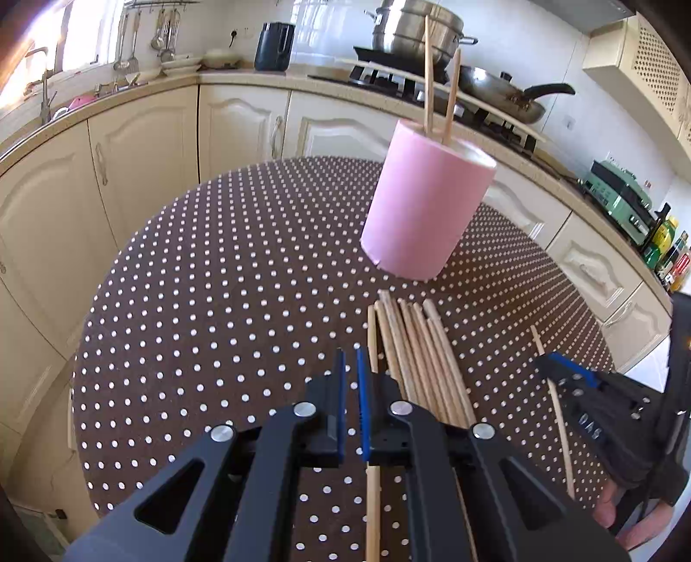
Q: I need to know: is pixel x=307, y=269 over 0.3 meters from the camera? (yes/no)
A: No
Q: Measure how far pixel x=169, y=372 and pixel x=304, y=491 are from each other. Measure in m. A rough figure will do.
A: About 0.10 meters
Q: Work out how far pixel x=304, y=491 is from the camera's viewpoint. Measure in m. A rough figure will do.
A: About 0.10 meters
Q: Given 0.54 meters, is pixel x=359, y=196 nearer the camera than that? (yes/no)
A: Yes
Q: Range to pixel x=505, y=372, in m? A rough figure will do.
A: About 0.17 meters
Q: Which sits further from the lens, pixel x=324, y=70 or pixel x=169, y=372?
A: Pixel x=324, y=70
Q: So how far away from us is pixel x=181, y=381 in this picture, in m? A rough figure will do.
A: About 0.12 meters
